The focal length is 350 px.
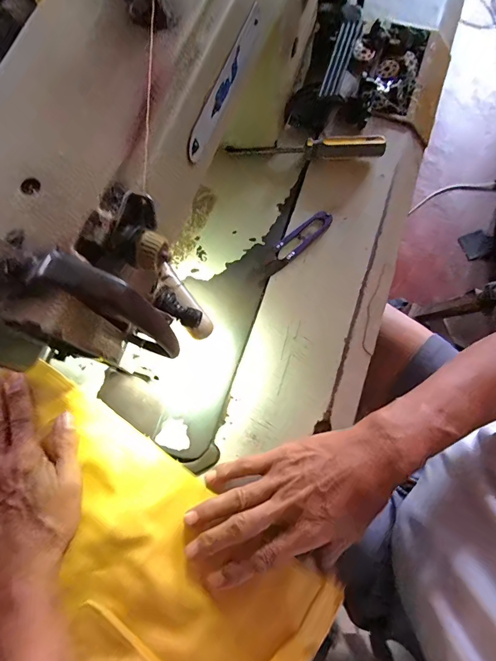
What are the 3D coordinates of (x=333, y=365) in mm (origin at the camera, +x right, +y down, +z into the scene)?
(82, 33, 339)

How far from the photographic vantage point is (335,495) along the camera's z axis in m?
0.265

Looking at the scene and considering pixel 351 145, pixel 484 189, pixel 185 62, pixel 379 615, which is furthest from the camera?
pixel 484 189

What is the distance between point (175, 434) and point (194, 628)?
0.145 metres

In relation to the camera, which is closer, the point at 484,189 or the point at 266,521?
the point at 266,521

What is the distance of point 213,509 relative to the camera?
0.282 m

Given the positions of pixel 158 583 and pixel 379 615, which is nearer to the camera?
pixel 158 583

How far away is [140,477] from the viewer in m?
0.308

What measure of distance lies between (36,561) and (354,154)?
46.1 cm

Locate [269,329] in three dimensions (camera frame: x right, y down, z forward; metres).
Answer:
(0.021, -0.001, 0.346)

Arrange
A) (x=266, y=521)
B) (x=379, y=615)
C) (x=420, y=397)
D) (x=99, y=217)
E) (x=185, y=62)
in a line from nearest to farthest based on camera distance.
(x=99, y=217)
(x=185, y=62)
(x=266, y=521)
(x=420, y=397)
(x=379, y=615)

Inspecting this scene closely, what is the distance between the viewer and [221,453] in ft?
1.041

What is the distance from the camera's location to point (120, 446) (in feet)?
1.032

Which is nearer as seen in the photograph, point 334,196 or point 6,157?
point 6,157

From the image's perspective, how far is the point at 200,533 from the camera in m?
0.279

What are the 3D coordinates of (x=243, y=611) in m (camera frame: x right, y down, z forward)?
(-0.003, 0.217, 0.274)

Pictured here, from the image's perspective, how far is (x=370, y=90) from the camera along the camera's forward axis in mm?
405

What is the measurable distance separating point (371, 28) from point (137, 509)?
0.582 m

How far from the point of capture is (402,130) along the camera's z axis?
40.7cm

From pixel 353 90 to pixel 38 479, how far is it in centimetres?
50.0

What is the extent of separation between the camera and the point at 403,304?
1.126 meters

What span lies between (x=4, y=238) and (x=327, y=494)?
0.840 feet

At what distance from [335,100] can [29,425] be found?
460 millimetres
